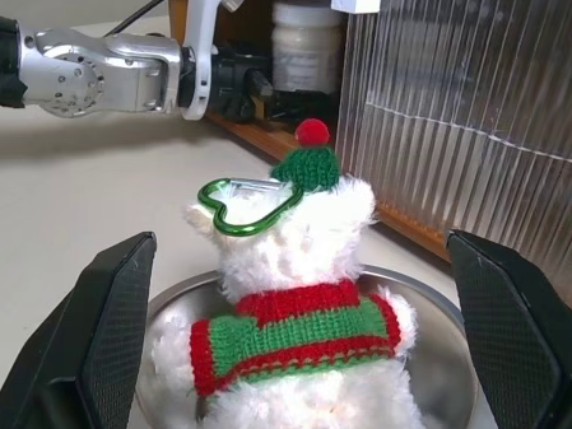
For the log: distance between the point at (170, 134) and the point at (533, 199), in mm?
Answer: 308 mm
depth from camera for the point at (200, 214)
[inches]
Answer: 7.7 in
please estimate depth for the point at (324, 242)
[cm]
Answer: 18.5 cm
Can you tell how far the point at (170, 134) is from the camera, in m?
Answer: 0.453 m
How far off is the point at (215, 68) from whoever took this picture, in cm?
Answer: 38.9 cm
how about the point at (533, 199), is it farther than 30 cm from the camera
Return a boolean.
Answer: False
